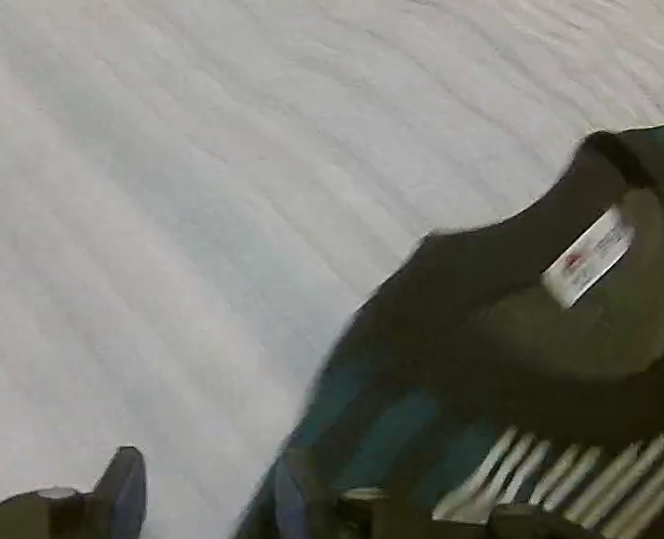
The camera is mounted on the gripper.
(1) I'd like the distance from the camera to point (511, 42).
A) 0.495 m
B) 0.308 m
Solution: B)
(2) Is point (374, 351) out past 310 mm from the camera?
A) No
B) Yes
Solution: A)
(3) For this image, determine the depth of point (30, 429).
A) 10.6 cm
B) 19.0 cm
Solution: B)
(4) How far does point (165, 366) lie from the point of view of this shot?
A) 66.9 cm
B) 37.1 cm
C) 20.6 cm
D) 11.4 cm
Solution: C)
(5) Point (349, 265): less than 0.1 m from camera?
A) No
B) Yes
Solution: A)
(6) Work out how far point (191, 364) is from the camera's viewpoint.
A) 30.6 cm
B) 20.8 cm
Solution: B)
